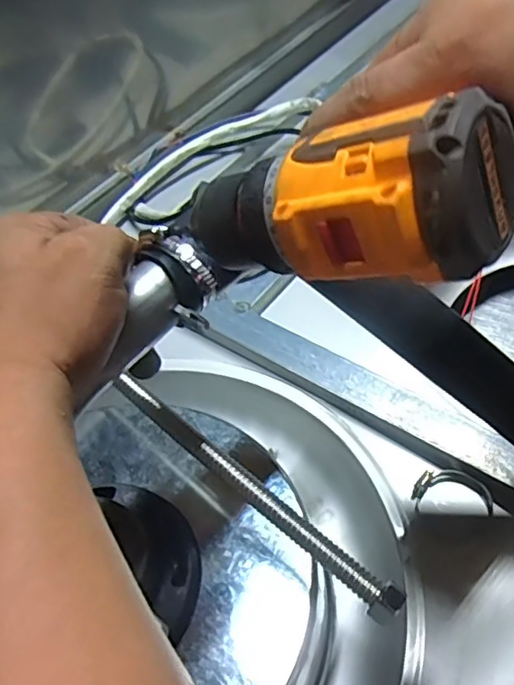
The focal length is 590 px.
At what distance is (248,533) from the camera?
0.433 meters

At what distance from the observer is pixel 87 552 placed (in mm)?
191

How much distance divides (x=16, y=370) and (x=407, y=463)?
358mm

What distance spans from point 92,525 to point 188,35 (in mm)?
914

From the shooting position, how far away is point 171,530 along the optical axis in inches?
16.91

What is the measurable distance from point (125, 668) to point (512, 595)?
1.134 ft

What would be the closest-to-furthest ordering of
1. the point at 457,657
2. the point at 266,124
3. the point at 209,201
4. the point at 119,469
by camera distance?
the point at 209,201 → the point at 457,657 → the point at 119,469 → the point at 266,124

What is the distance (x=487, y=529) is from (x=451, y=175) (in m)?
0.346

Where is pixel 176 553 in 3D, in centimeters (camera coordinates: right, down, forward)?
(-5.8, 15.3, 41.5)

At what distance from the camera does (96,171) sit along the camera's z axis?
777mm

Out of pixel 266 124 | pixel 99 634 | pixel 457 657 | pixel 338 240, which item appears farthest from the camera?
pixel 266 124

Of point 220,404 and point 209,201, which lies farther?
point 220,404

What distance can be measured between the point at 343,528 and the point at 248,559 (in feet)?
0.379

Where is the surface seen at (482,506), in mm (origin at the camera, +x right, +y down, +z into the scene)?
(185, 134, 451)

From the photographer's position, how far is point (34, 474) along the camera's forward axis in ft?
0.670

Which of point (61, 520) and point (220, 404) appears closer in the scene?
point (61, 520)

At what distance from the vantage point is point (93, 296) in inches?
10.08

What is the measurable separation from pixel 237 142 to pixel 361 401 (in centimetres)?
40.3

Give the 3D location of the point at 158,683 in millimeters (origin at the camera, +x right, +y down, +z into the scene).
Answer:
(-28, 98, 161)

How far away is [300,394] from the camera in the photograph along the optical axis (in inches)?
21.70

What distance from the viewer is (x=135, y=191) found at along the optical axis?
2.370 ft

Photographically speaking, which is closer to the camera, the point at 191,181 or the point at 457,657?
the point at 457,657

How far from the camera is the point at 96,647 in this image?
6.38 inches
